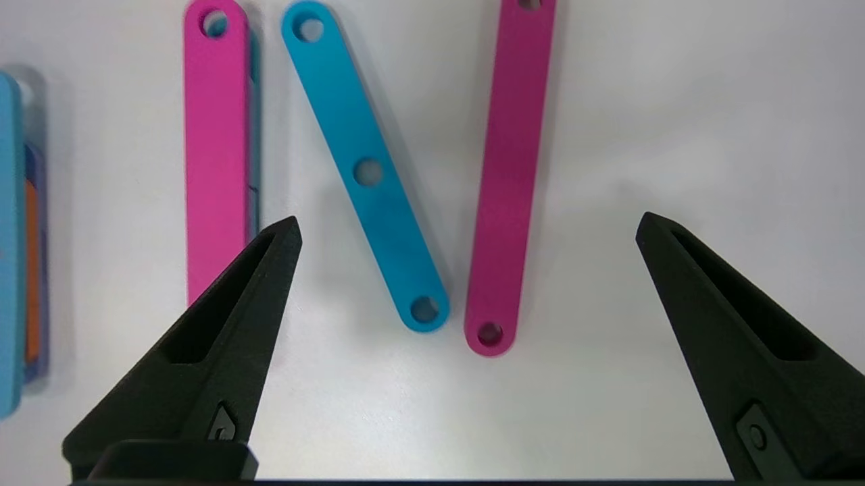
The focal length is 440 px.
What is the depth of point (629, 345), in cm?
15.7
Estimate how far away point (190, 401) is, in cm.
7.0
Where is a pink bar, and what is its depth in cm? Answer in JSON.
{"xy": [524, 46], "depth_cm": 14.1}
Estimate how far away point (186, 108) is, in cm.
13.9
